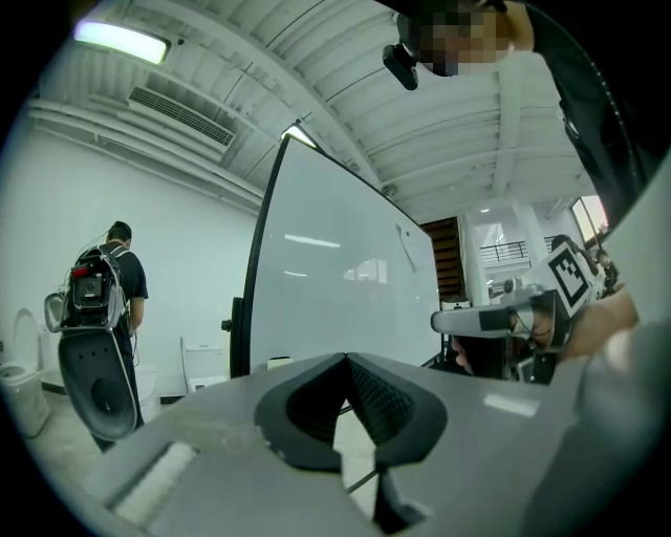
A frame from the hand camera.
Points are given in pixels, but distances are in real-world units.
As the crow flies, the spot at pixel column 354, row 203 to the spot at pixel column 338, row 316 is 15.9 inches.
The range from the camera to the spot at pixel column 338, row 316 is 16.8 inches.
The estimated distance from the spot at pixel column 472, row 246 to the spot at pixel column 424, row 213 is 32.8 inches.
